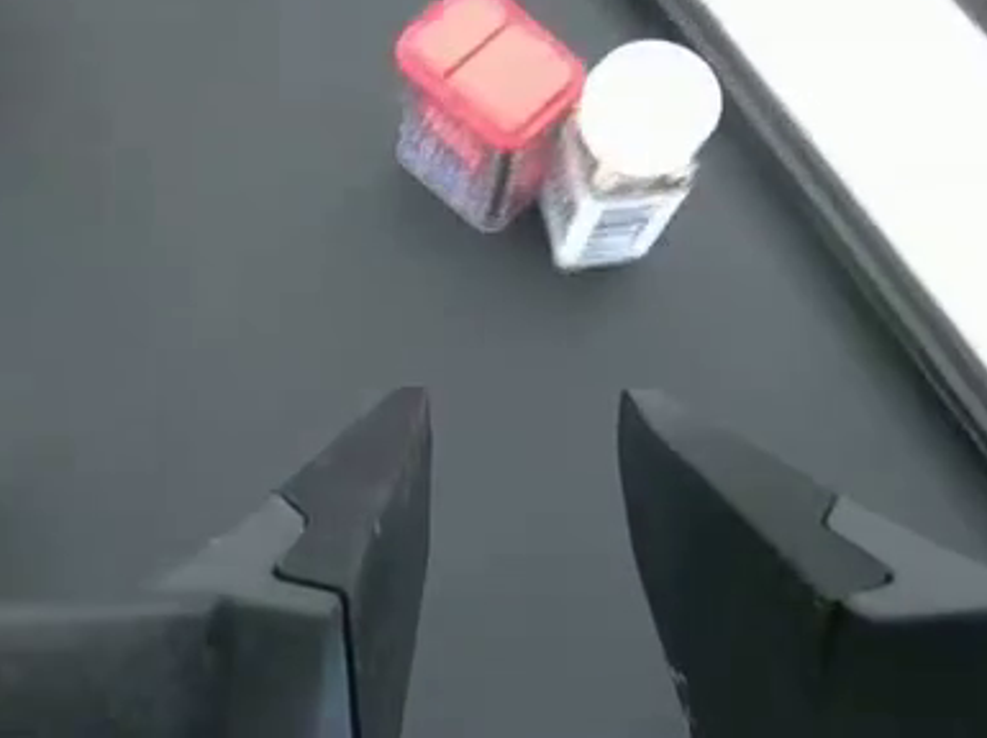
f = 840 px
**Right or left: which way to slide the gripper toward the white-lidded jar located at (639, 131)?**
Right

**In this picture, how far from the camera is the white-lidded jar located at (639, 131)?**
286 millimeters

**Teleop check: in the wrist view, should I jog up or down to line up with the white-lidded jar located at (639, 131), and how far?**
Up by 3 millimeters

